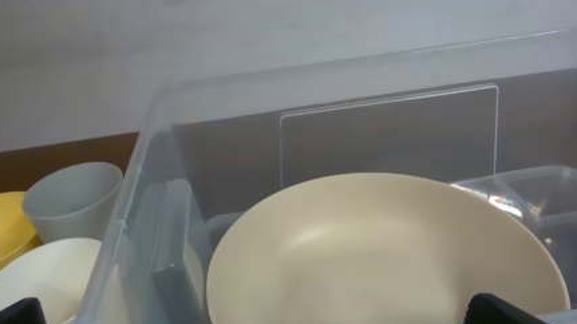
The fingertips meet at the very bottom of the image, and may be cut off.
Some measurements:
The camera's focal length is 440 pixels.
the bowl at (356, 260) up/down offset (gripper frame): 4.8 inches down
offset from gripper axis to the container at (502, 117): 8.3 inches to the right / 2.2 inches down
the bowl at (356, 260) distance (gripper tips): 8.7 inches
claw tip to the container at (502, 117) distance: 14.2 inches
